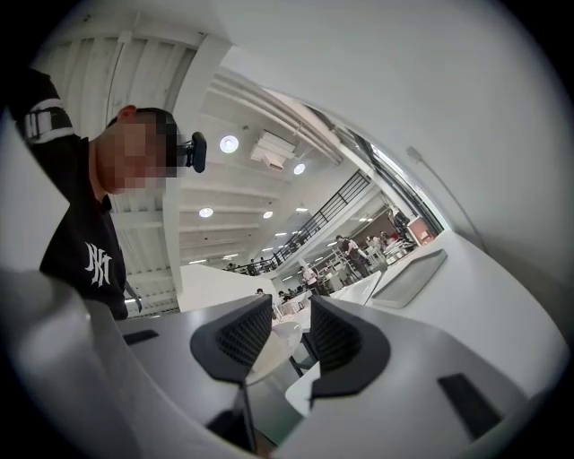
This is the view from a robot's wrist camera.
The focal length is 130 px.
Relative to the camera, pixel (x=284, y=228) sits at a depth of 23 ft.
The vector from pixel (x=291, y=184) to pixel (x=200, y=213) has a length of 14 ft.
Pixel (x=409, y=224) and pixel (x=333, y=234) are 12 ft apart.
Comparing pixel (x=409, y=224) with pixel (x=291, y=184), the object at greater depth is pixel (x=291, y=184).
